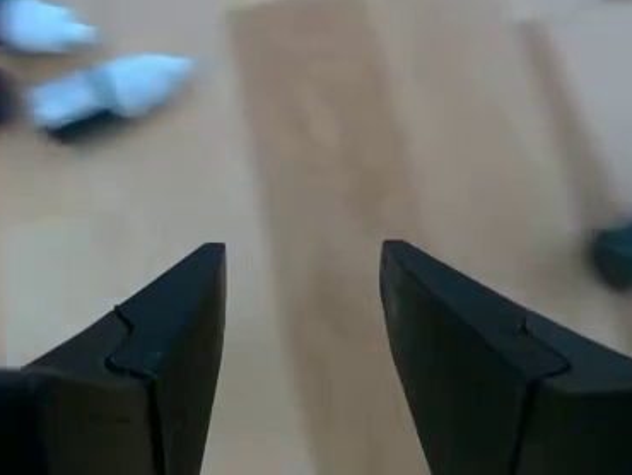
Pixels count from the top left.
need to line the fingers up with the white-tipped bottle at 110,93, which way, left or right?

left

What distance is the white-tipped bottle at 110,93 from the camera at in mm?

around 166 mm

For pointing straight at the white-tipped bottle at 110,93, is the needed shift up or down in the camera frame?

up

